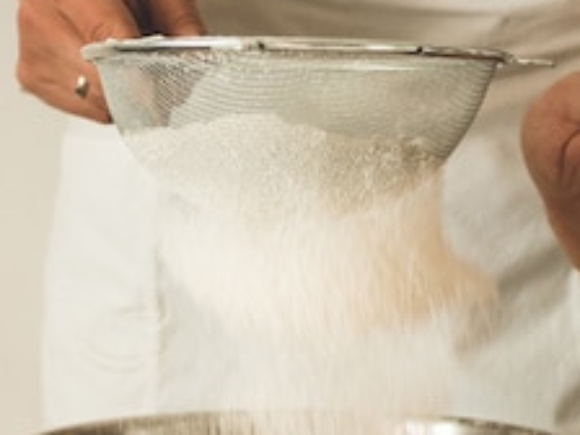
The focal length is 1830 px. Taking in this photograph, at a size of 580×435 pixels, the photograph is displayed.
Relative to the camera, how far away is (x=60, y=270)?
1.41m

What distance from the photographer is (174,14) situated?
1.05 metres

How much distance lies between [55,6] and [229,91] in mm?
175

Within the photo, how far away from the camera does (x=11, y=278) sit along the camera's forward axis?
1.78 metres

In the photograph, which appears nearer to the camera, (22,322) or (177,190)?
(177,190)

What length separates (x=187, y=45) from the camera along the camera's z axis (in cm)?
84

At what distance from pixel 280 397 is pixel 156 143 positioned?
15cm

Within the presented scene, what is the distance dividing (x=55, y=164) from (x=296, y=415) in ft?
2.99

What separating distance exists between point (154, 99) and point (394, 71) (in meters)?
0.12

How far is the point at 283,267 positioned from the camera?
93cm

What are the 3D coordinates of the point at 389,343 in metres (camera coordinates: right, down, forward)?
(0.05, 0.07, 0.96)

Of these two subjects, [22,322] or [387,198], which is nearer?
[387,198]

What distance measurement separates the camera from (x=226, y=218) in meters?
0.95

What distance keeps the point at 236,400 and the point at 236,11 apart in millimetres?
344

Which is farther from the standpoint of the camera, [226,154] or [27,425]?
[27,425]

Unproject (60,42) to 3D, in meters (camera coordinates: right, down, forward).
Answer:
(-0.13, -0.10, 1.05)

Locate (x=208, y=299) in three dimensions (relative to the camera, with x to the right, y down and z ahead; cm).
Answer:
(-4, 4, 101)

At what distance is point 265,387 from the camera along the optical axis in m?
0.96

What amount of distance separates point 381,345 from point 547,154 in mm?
167

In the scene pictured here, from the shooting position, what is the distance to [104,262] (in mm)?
1364

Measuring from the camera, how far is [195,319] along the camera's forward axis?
4.34 ft
